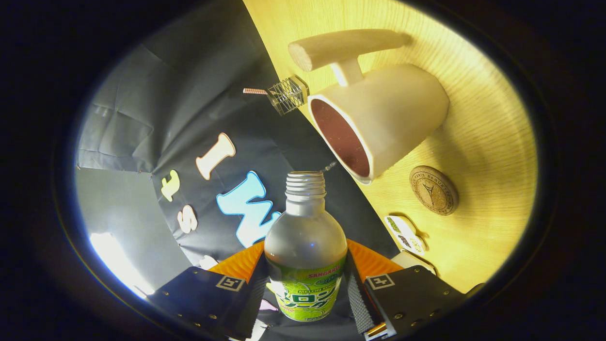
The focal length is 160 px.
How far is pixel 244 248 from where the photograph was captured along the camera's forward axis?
25.59 inches

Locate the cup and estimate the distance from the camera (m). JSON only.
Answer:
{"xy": [379, 121], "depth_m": 0.079}

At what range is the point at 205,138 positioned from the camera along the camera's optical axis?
75.3cm

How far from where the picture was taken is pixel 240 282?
6.1 cm

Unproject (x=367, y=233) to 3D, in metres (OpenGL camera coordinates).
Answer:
(0.261, -0.293, -0.563)

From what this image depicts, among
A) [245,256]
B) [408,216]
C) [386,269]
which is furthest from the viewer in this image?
[408,216]

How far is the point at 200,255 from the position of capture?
27.32 inches

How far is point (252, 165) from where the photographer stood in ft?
2.29

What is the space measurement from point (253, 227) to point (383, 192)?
1.873 ft

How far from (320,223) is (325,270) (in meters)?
0.04

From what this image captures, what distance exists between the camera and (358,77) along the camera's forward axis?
81 mm

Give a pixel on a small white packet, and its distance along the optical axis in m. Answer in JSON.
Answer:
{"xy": [407, 235], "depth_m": 0.304}

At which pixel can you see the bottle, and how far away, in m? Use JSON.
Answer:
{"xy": [306, 248], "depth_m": 0.089}

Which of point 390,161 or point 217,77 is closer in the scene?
point 390,161

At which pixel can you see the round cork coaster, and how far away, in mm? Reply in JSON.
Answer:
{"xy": [433, 190], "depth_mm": 166}

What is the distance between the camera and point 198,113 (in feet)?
2.33

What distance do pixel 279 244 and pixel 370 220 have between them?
0.58 meters

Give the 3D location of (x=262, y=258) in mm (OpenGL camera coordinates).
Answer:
(-32, -78, -104)

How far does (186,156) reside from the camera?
2.514 feet

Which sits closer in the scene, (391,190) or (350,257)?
(350,257)

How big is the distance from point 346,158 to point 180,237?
1174 mm

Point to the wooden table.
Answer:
(490, 141)
